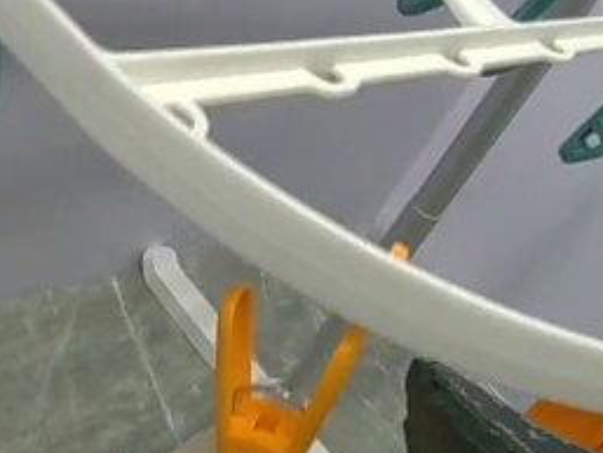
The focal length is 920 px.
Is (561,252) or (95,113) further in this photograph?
(561,252)

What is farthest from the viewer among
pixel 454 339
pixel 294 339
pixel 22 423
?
pixel 294 339

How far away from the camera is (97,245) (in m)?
0.76

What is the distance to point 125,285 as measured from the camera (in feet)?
2.64

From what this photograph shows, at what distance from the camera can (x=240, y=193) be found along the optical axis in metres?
0.17

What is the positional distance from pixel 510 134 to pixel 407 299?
834 millimetres

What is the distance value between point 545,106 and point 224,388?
2.629 feet

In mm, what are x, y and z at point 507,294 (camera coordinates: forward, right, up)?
(1004, 217, -73)

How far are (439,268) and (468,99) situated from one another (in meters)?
0.19

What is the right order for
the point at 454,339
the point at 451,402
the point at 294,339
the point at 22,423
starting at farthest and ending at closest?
the point at 294,339 → the point at 22,423 → the point at 454,339 → the point at 451,402

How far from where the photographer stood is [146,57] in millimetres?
190

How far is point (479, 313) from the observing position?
17.4 cm

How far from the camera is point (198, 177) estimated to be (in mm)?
178

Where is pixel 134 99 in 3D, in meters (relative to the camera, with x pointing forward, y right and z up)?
(0.181, -0.033, 0.025)

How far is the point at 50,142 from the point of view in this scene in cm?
63.4

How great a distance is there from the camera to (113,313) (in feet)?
2.53

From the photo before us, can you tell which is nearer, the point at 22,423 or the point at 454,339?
the point at 454,339

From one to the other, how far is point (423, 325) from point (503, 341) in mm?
16

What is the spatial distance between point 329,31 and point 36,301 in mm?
326

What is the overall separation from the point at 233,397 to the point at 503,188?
2.706 ft

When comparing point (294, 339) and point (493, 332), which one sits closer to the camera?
point (493, 332)

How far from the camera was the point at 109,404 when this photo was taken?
0.70m

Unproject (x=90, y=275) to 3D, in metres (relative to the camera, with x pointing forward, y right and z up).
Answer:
(0.785, -0.184, -0.043)
